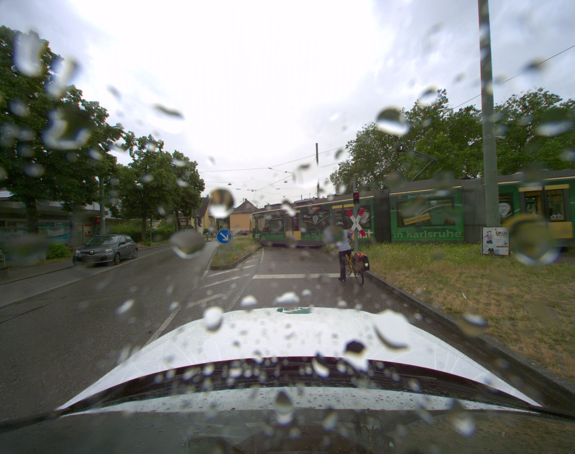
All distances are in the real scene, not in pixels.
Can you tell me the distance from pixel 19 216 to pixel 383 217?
86.5ft

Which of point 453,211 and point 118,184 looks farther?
point 118,184

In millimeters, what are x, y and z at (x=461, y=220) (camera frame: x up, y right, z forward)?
(225, 7581, 9563)

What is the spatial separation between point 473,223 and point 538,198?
238cm

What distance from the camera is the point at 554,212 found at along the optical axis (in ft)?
28.7

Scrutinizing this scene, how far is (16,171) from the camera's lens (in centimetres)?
1244

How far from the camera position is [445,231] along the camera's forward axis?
9.79 m

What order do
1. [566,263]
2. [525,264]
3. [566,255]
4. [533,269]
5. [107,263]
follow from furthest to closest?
[107,263] → [566,255] → [566,263] → [525,264] → [533,269]

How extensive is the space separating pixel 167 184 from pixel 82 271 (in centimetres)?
1452

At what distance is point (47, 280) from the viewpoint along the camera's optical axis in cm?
770

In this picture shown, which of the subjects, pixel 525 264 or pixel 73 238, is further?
pixel 73 238

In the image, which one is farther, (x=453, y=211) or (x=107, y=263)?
(x=107, y=263)

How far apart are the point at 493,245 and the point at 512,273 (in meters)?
1.71

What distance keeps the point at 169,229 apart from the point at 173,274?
32.1 m

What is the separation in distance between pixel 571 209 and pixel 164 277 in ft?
51.0

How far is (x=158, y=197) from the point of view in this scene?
862 inches

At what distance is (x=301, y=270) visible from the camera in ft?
24.5

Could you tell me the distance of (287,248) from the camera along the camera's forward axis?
47.6 feet

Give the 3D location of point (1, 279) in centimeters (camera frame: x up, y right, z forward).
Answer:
(-192, -1056, 783)

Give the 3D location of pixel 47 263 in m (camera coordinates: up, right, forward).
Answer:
(-1.99, -12.89, 11.38)

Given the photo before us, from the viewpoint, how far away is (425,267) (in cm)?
610

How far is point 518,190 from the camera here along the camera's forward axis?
8.92 meters

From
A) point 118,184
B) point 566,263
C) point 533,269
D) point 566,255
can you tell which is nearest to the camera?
point 533,269
